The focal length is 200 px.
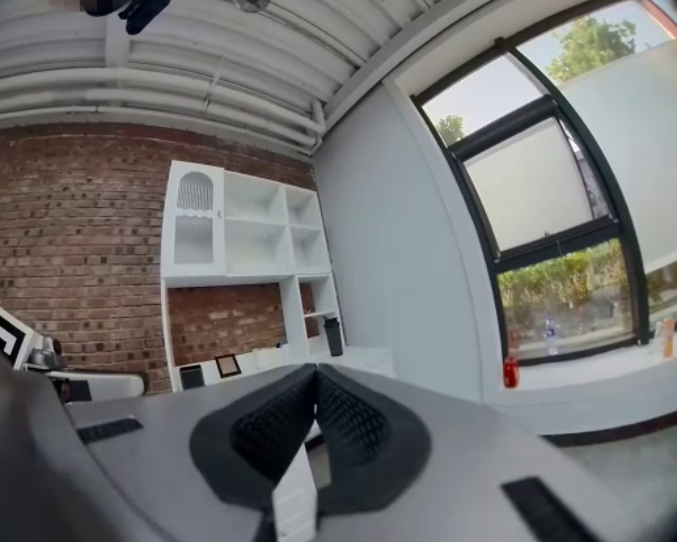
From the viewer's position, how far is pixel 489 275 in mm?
1068

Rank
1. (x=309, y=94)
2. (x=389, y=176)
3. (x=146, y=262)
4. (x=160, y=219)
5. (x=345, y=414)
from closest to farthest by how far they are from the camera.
1. (x=345, y=414)
2. (x=146, y=262)
3. (x=160, y=219)
4. (x=389, y=176)
5. (x=309, y=94)

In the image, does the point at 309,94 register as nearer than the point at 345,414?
No

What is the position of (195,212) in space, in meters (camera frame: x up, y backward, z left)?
(0.287, -0.798, 0.692)

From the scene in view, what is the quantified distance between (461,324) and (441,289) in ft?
0.736

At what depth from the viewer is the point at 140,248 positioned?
80.7cm

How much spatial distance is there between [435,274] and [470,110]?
4.213 ft

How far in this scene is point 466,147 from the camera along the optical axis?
1129 millimetres

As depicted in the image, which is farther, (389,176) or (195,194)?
(389,176)

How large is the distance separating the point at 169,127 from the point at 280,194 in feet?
3.576

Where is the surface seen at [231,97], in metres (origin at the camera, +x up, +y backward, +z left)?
(1.197, -0.964, 0.703)

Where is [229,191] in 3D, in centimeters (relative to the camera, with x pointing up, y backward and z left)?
(52.4, -112.6, 70.5)

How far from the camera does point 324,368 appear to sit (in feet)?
0.326

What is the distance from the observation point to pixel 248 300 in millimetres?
1194

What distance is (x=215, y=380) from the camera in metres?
0.794

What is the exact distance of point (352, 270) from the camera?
1611 mm

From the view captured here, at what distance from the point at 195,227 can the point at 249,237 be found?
1.343 ft

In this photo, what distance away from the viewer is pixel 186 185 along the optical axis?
2.601 feet

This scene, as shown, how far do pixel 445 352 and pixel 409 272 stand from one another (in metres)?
0.541

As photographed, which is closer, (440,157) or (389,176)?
(440,157)

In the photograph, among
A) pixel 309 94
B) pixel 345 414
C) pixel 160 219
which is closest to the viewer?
pixel 345 414

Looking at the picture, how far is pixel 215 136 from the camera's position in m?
1.257

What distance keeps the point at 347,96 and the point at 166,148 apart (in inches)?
60.73
